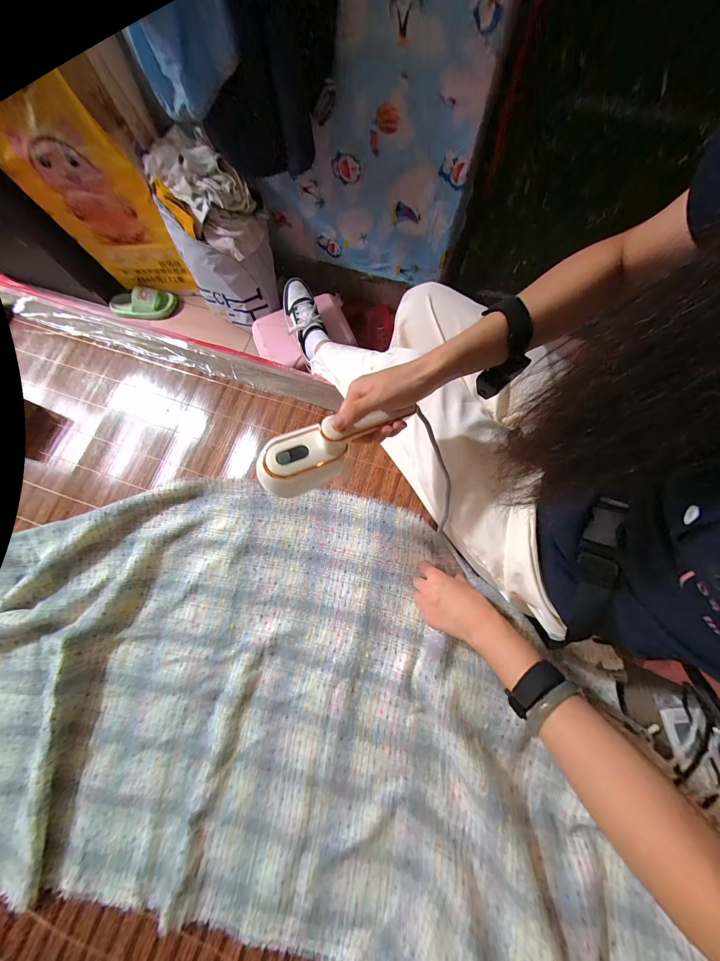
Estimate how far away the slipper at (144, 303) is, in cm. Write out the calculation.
Edges: (110, 300), (178, 307)
Actual size across the view ≈ 25.4 cm
Size in pixels = √((178 - 110)² + (307 - 300)²) = 68 px
Focal length ≈ 310 px
Distance = focal length × actual size / size in pixels = 310 × 25.4 / 68 = 115.8 cm
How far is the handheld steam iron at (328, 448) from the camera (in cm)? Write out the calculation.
Edges: (256, 472), (414, 411)
Actual size across the view ≈ 20.5 cm
Size in pixels = √((414 - 256)² + (472 - 411)²) = 169 px
Distance = focal length × actual size / size in pixels = 310 × 20.5 / 169 = 37.6 cm
